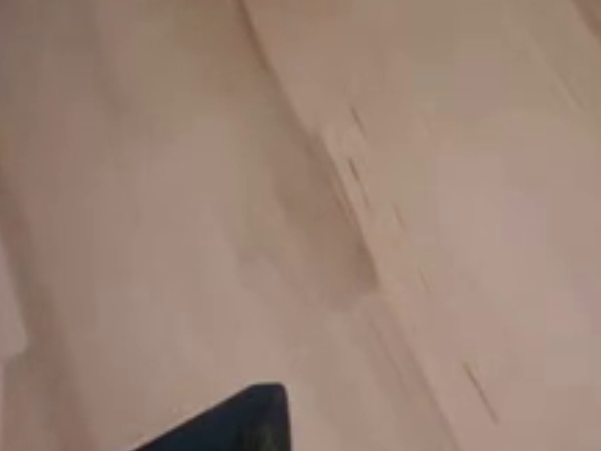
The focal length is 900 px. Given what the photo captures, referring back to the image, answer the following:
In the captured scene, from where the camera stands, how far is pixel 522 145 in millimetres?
314

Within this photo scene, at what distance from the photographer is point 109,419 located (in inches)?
14.03

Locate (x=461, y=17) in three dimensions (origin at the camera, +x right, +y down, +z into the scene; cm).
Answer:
(6.3, -8.0, 34.5)

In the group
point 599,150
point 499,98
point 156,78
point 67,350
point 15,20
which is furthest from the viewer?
point 15,20

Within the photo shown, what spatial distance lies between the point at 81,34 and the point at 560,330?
0.264m

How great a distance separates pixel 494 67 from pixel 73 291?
19.0 cm

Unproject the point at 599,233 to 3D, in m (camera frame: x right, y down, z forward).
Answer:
(0.100, 0.003, 0.289)

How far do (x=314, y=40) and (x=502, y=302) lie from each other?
0.141 m

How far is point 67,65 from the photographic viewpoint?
434 mm

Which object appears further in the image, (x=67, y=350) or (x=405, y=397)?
(x=67, y=350)

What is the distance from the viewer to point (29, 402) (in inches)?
14.83

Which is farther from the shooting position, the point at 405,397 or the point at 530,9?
the point at 530,9

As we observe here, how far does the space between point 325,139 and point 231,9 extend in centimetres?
8.3

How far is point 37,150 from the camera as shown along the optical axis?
42.3cm

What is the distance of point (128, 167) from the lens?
39.6 centimetres

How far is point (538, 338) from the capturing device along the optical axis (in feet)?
0.942

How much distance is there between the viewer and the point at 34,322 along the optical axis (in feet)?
1.278

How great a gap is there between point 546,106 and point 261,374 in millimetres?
141

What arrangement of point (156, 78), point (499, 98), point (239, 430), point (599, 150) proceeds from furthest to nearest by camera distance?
point (156, 78) → point (499, 98) → point (599, 150) → point (239, 430)

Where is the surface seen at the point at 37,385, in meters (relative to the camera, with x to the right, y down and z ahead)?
(-0.099, 0.063, 0.378)

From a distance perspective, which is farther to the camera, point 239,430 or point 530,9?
point 530,9

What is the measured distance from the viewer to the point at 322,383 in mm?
319

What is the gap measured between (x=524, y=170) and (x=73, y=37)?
0.228 metres
